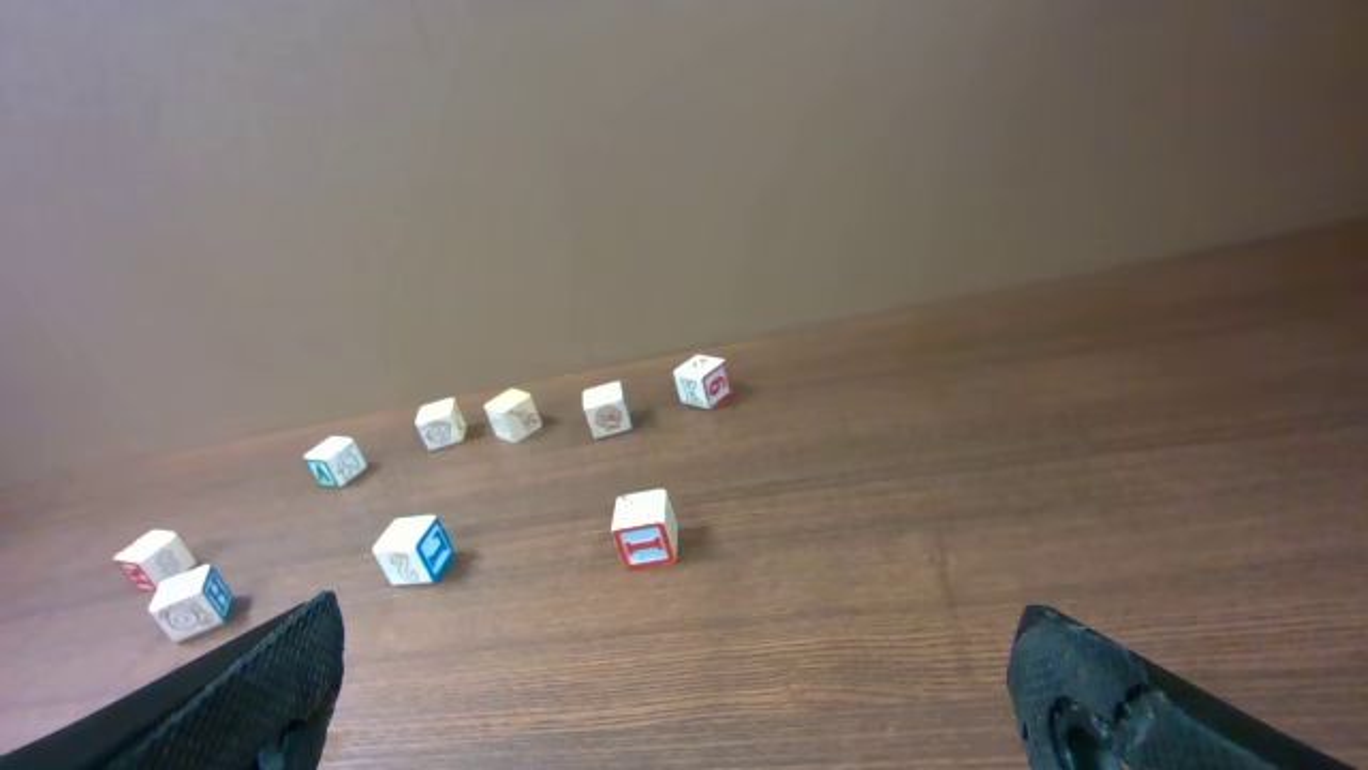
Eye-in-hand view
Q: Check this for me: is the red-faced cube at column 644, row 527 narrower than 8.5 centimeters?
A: Yep
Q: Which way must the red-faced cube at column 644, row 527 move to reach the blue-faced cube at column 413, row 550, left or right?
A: Left
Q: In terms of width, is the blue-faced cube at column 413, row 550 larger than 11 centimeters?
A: Nope
